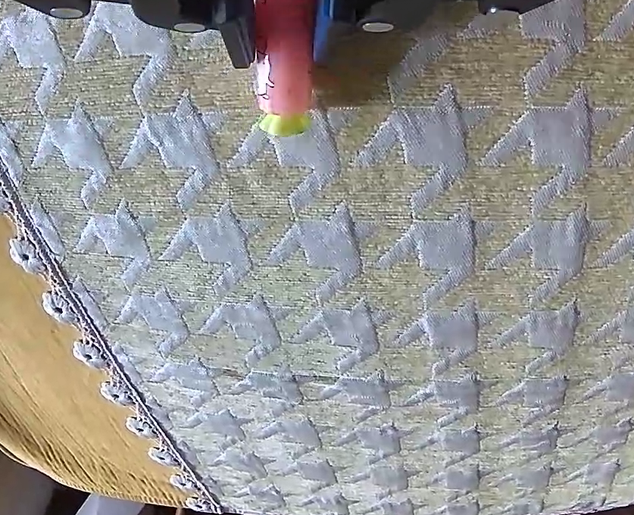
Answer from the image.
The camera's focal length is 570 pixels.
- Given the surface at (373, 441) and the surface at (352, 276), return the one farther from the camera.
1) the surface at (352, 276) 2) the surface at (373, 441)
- 2
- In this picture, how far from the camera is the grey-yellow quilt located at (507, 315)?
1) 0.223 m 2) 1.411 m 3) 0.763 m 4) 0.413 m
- 1
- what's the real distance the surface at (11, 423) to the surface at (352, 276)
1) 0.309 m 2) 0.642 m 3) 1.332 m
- 1
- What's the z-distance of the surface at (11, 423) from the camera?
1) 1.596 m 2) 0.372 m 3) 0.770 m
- 2
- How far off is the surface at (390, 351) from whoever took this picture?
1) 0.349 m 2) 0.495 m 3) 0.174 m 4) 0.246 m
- 4
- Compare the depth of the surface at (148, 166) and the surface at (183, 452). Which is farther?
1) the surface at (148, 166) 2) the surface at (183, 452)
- 2
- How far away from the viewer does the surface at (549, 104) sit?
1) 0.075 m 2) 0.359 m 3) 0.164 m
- 3
